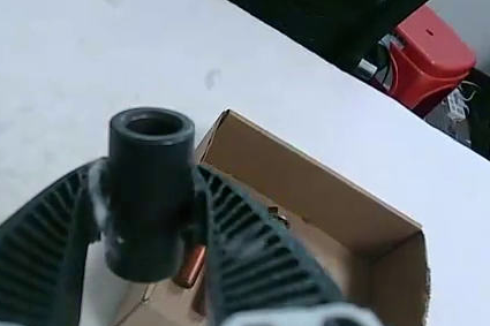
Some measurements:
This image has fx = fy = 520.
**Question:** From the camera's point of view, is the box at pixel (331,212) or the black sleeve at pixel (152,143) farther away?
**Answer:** the box

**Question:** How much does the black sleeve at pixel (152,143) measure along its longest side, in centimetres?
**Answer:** ~4 centimetres

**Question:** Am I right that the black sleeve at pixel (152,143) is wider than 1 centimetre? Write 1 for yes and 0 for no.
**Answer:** 1

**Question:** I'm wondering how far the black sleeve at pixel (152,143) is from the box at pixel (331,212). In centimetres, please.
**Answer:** ~29 centimetres

